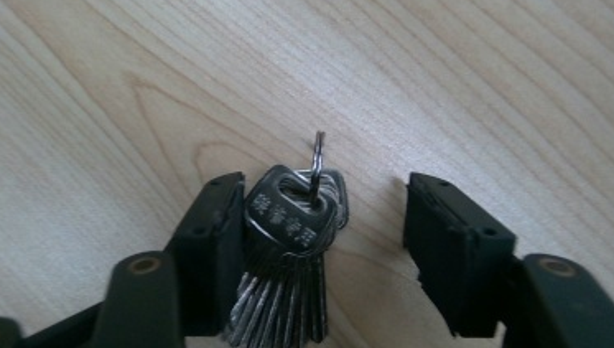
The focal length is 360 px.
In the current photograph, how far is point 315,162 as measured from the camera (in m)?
0.11

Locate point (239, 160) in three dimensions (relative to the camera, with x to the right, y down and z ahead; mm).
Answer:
(-21, -4, 110)

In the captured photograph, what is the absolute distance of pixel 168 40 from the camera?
0.11 meters

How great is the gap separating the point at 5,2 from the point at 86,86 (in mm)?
38

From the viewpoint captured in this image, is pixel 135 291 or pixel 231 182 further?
pixel 231 182

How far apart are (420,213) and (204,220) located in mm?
49

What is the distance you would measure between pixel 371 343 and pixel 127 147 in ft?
0.32

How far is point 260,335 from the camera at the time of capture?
0.10 m

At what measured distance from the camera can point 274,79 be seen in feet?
0.37

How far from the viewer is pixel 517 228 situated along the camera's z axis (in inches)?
4.42

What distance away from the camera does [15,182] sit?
10.7cm

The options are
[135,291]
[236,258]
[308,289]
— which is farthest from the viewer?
[308,289]

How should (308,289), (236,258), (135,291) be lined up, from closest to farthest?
(135,291), (236,258), (308,289)

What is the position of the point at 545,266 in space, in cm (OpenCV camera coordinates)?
(4.3, 1.7, 6.5)

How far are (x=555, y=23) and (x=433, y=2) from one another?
1.55 inches

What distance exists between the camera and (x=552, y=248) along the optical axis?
0.368ft

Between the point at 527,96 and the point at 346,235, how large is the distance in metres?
0.07

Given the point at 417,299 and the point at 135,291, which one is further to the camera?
the point at 417,299

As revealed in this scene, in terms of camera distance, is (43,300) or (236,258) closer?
(236,258)

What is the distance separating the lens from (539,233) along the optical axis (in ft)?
0.37

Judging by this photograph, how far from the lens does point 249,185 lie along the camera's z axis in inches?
4.33

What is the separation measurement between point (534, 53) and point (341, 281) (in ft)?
0.31

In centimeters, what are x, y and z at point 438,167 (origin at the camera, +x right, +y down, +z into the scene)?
(4.1, -0.2, 11.2)
